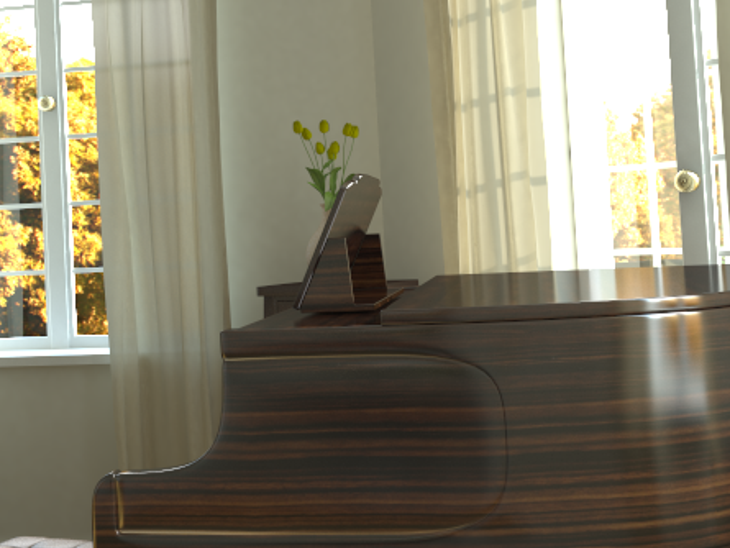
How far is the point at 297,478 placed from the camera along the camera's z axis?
2.53 metres

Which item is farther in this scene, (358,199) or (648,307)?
(358,199)

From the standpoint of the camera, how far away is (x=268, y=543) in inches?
100

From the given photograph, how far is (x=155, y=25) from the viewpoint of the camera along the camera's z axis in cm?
561

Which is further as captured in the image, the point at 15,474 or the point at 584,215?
the point at 15,474

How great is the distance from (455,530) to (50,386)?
3672 mm

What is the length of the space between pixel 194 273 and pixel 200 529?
3.13 meters

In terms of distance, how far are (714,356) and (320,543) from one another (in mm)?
746

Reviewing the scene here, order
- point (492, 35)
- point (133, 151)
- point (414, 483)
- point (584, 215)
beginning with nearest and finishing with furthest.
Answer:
point (414, 483) < point (492, 35) < point (584, 215) < point (133, 151)

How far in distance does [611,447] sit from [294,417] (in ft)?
1.73

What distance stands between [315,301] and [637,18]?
255cm

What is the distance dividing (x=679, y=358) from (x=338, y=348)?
57 centimetres

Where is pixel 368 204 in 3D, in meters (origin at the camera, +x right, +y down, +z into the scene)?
(0.01, -0.16, 3.41)

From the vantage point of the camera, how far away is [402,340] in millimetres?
2503

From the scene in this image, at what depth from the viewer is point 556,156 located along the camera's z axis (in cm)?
531

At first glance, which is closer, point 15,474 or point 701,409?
point 701,409

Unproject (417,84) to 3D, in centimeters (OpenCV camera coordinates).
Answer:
(20, -71, 551)

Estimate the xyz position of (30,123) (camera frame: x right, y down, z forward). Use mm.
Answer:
(-1449, -647, 6187)

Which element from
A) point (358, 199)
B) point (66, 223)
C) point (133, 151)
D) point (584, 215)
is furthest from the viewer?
point (66, 223)

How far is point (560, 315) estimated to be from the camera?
250 cm

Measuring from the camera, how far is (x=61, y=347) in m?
6.17

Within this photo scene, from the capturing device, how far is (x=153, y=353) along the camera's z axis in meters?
5.74

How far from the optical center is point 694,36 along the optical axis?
453 centimetres
